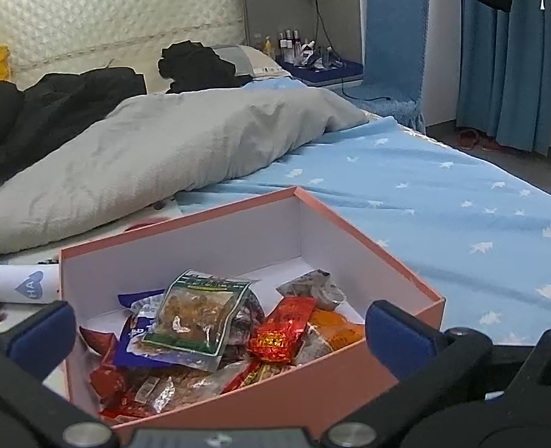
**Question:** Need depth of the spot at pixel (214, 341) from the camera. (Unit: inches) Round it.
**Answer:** 18 inches.

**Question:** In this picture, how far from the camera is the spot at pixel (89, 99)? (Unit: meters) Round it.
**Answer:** 1.01 meters.

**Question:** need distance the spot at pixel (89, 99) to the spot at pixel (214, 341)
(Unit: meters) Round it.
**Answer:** 0.79 meters.

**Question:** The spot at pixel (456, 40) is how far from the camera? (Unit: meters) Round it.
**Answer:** 2.27 meters.

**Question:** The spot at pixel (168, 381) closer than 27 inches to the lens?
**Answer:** Yes.

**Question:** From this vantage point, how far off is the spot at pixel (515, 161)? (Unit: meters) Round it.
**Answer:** 2.21 meters.

